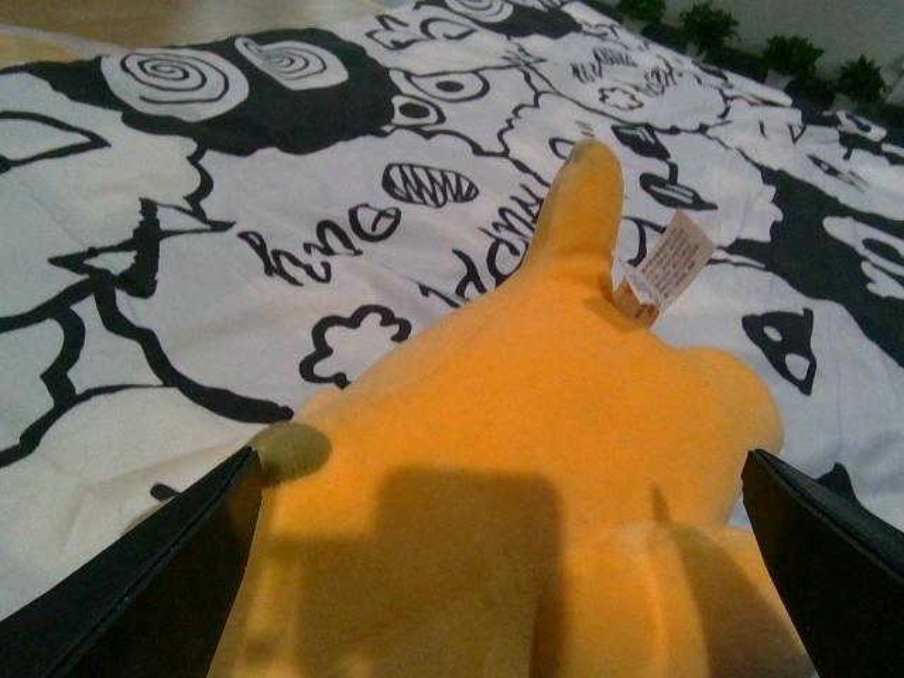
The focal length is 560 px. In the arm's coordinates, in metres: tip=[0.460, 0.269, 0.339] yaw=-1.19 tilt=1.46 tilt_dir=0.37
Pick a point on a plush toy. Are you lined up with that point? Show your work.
Plush toy: pixel (510, 504)
Where the gripper would land if lowered vertically: (457, 578)
Offset right in the picture ~ 0.013 m
Offset up in the picture ~ 0.019 m
Picture right, in the arm's axes = (cos(yaw), sin(yaw)) = (cos(-1.19), sin(-1.19)) = (0.372, -0.928)
Picture up, in the arm's axes = (-sin(yaw), cos(yaw)) = (0.928, 0.372)
Move = offset right * picture right + offset up * picture up = 0.013 * (0.372, -0.928) + 0.019 * (0.928, 0.372) = (0.022, -0.005) m
Target = tip + move = (0.460, 0.269) + (0.022, -0.005) = (0.482, 0.264) m
Length of the move = sqrt(0.022**2 + (-0.005)**2) = 0.023 m
Lined up (within 0.02 m)? 0.023 >= 0.02, so no
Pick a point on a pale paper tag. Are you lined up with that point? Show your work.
Pale paper tag: pixel (647, 290)
Where the gripper would land if lowered vertically: (457, 578)
Offset right in the picture ~ 0.063 m
Offset up in the picture ~ 0.103 m
Picture right, in the arm's axes = (cos(yaw), sin(yaw)) = (cos(-1.19), sin(-1.19)) = (0.372, -0.928)
Picture up, in the arm's axes = (-sin(yaw), cos(yaw)) = (0.928, 0.372)
Move = offset right * picture right + offset up * picture up = 0.063 * (0.372, -0.928) + 0.103 * (0.928, 0.372) = (0.119, -0.020) m
Target = tip + move = (0.460, 0.269) + (0.119, -0.020) = (0.579, 0.249) m
Length of the move = sqrt(0.119**2 + (-0.020)**2) = 0.121 m
Lined up (within 0.02 m)? 0.121 >= 0.02, so no
